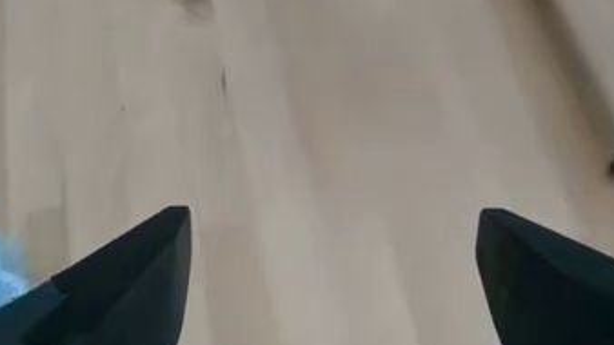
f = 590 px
[request] Can you tell how far pixel (346, 266) is from the camera? Round it. Tell me briefly.
[reply] Roughly 0.44 meters from the viewpoint.
[request] Estimate the real-world distance between pixel (347, 98) and pixel (438, 278). Round it. Tell me briefly.
[reply] It's about 0.16 meters.
[request] Camera distance of pixel (416, 302)? Round it. Tell me briefly.
[reply] 0.43 meters.
[request] Less than 0.75 meters between the lens and pixel (347, 98)? Write 1 for yes and 0 for no.
[reply] 1
